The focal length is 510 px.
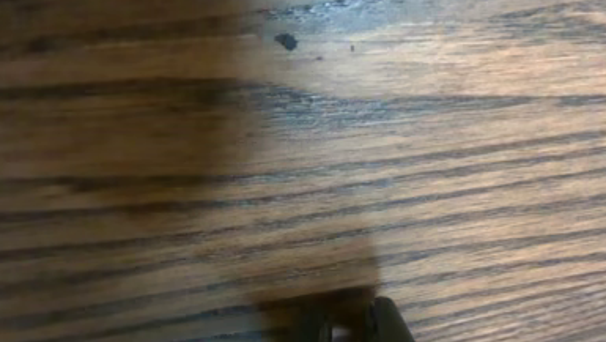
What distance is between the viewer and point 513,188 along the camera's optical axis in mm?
97

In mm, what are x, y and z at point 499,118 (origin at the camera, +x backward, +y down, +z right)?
(-91, -10, 36)

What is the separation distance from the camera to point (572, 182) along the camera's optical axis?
0.10m

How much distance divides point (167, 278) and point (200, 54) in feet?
0.12

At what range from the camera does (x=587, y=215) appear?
0.10 meters

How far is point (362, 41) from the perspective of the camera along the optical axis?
81mm

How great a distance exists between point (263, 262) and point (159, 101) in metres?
0.03

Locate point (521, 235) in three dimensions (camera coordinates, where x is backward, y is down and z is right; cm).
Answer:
(-10.2, 1.3, 4.5)

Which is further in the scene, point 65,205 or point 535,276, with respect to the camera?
point 535,276

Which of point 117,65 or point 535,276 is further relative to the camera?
point 535,276

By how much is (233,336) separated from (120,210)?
3.1 centimetres

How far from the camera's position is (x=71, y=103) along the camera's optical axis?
0.246ft

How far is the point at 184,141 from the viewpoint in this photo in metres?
0.08

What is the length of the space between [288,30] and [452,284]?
0.197ft

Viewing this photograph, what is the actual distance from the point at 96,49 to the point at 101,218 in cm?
2.6

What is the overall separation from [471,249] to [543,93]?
0.03 m

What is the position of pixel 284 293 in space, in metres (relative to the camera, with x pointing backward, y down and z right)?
(-0.094, 0.022, -0.003)

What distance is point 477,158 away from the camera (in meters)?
0.09

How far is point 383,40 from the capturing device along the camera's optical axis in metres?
0.08

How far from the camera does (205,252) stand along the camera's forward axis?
0.09 m

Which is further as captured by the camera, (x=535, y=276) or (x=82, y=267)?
(x=535, y=276)
